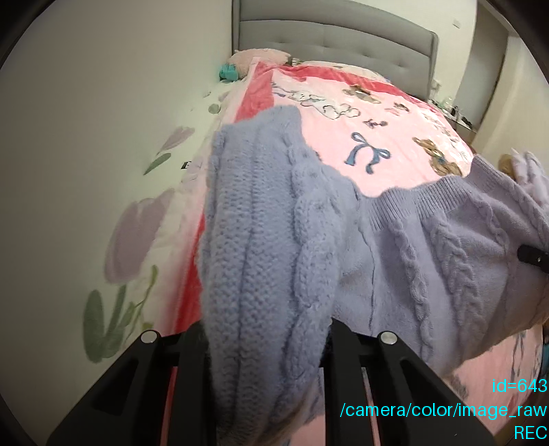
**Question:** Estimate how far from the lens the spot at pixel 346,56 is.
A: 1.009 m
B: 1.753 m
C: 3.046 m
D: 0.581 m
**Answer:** A

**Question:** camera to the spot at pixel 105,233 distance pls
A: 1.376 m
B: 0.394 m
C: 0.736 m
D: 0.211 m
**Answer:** B

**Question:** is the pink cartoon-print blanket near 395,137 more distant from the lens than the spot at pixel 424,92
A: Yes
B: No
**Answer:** B

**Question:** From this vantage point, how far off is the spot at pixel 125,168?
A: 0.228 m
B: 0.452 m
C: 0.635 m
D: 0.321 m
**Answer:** B

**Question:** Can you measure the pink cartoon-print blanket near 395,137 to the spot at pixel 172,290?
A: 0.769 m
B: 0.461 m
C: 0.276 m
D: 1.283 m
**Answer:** A

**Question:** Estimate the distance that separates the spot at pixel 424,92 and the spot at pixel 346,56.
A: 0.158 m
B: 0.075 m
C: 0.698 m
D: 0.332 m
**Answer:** C

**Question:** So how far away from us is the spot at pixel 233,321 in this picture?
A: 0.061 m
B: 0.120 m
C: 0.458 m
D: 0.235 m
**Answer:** A

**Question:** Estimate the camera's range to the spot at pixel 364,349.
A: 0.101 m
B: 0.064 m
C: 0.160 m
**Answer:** B

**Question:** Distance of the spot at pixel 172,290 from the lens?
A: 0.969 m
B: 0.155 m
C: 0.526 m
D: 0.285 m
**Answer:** D

